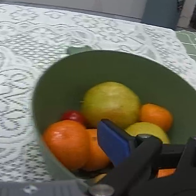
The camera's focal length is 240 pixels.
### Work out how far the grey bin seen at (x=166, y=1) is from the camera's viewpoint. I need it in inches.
About 53.7 inches.

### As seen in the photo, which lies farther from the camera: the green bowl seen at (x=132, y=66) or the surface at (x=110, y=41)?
The surface at (x=110, y=41) lies farther out.

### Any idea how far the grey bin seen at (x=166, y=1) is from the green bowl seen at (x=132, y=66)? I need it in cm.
Somewhere around 124.6 centimeters.

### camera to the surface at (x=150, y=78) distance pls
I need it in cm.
Around 30.4 centimeters.

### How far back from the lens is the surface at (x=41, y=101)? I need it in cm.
23.1 centimeters.

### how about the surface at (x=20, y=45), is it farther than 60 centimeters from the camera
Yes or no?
No.

